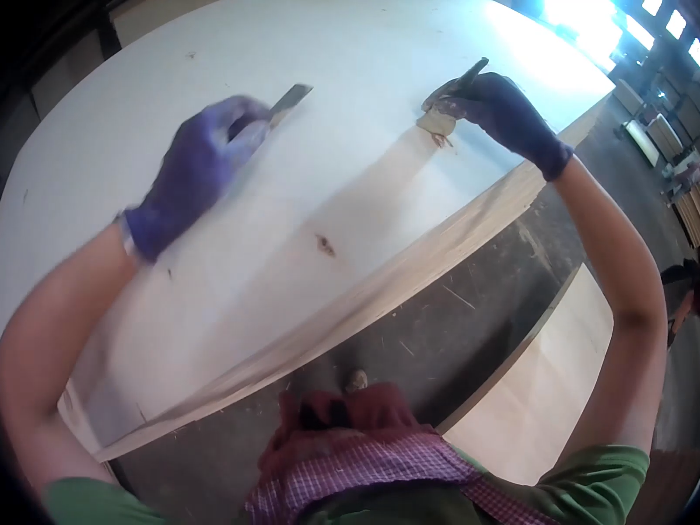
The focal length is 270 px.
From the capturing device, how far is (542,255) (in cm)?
159.9

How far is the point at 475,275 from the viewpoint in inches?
59.85

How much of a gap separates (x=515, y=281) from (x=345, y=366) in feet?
3.976

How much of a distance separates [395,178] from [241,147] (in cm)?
14.3

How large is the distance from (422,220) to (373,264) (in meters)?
0.061

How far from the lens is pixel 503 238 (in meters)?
1.628

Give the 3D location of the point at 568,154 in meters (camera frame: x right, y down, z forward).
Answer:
(0.197, -0.097, 0.169)

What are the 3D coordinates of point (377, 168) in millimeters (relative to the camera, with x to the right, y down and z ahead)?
(26, -90, 248)

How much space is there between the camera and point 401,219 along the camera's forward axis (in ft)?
0.754

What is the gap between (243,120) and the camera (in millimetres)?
200

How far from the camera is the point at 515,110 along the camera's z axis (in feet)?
0.615

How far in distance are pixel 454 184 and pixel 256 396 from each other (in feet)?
4.632

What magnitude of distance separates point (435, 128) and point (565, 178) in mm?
149

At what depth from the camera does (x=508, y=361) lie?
45.16 inches

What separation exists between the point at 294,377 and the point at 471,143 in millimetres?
1351

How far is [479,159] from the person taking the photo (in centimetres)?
26.0

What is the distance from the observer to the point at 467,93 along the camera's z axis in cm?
21.2

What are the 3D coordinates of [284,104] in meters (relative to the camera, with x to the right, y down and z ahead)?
(-0.065, -0.151, 0.221)
